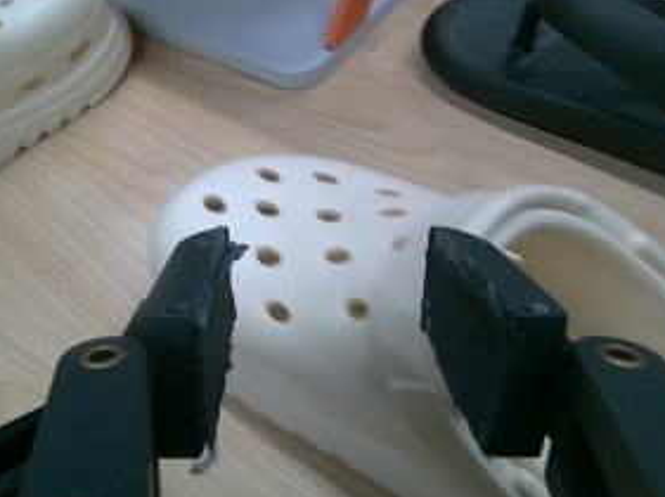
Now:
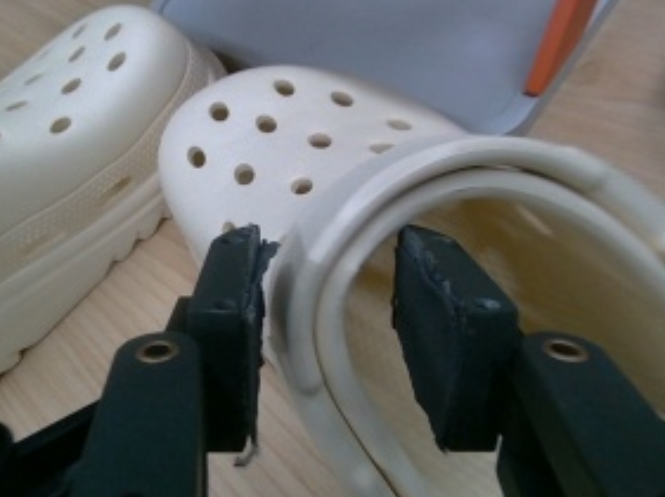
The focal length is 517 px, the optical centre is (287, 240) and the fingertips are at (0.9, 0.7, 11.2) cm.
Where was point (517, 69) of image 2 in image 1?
[324, 35]
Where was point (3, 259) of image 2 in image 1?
out of view
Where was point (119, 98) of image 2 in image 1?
[42, 14]
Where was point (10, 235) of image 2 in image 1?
out of view
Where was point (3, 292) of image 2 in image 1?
out of view
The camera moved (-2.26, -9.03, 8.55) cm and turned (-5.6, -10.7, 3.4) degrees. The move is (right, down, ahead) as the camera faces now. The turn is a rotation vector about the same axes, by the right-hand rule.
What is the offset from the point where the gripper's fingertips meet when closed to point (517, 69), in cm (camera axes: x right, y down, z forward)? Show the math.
In image 1: (324, 35)
Lens distortion: small
With the camera's turn undone = (324, 35) rotated by (5.6, 10.7, -3.4) degrees = (413, -38)
Parallax in y = -38 - 69 = -107 px
Pixels from centre = -38 - 240 = -278 px
Depth = (focal length * move down - pixels from centre * move ahead) / parallax = (517 * (-9.03) - (-278) * 8.55) / (-107) = (-4668.51 - (-2376.9)) / (-107) = -2291.61 / (-107) = 21.4 cm
Right of the camera = (x - centre x) * depth / focal length = (517 - 287) * 21.4 / 517 = 9.5 cm
Down from the camera = (y - centre y) * depth / focal length = (69 - 240) * 21.4 / 517 = -7.1 cm
From the fingertips = (right, down, depth) - fingertips = (9.5, -7.1, 21.4) - (0.9, 0.7, 11.2) = (8.6, -7.8, 10.2) cm
Between the fingers? no
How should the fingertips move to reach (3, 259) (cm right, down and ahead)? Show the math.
In image 1: out of view, so can't triangulate
Depth ≈ 20.7 cm
Right of the camera = (x - centre x) * depth / focal length = (3 - 287) * 20.7 / 517 = -11.4 cm
Down from the camera = (y - centre y) * depth / focal length = (259 - 240) * 20.7 / 517 = 0.8 cm
From the fingertips = (right, down, depth) - fingertips = (-11.4, 0.8, 20.7) - (0.9, 0.7, 11.2) = (-12.3, 0.1, 9.5) cm
Between the fingers? no
